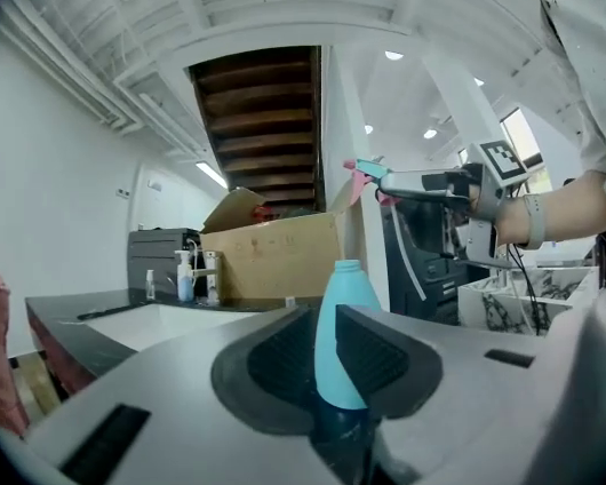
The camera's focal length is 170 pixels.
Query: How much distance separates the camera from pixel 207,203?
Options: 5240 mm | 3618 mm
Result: 3618 mm
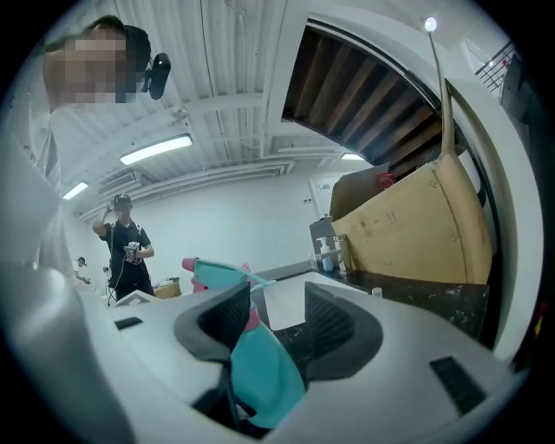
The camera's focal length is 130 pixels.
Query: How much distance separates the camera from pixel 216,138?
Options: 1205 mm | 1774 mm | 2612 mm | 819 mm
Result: 1774 mm
